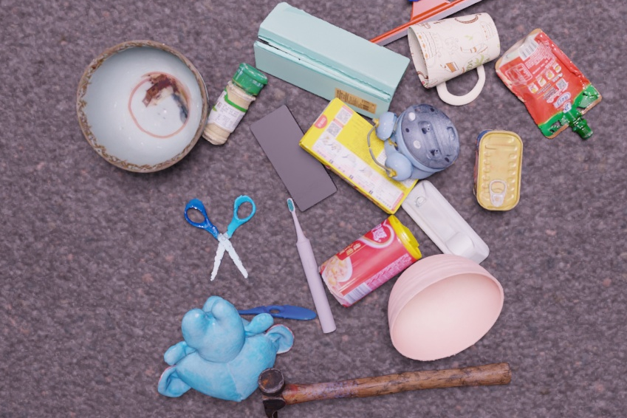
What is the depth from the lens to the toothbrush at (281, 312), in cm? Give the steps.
Edges: (238, 310), (316, 317)
True size across the view ≈ 10.5 cm
Size in pixels = √((316 - 238)² + (317 - 310)²) = 78 px
Focal length ≈ 680 px
Distance = focal length · true size / size in pixels = 680 · 10.5 / 78 = 91.5 cm
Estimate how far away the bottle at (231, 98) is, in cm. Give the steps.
Edges: (257, 68), (208, 142)
True size across the view ≈ 11.4 cm
Size in pixels = √((257 - 208)² + (142 - 68)²) = 89 px
Distance = focal length · true size / size in pixels = 680 · 11.4 / 89 = 87.1 cm
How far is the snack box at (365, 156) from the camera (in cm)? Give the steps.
Edges: (316, 119), (410, 192)
True size across the view ≈ 15.3 cm
Size in pixels = √((410 - 316)² + (192 - 119)²) = 119 px
Distance = focal length · true size / size in pixels = 680 · 15.3 / 119 = 87.4 cm
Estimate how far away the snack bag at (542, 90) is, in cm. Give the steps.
Edges: (514, 44), (590, 137)
True size across the view ≈ 15.3 cm
Size in pixels = √((590 - 514)² + (137 - 44)²) = 120 px
Distance = focal length · true size / size in pixels = 680 · 15.3 / 120 = 86.7 cm
